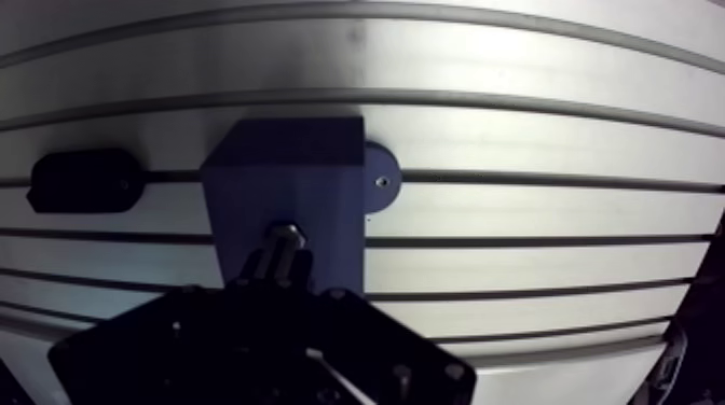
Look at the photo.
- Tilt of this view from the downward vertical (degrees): 29
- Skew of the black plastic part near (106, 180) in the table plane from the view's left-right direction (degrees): 2
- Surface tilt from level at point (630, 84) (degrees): 0
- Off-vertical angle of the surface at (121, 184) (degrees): 81
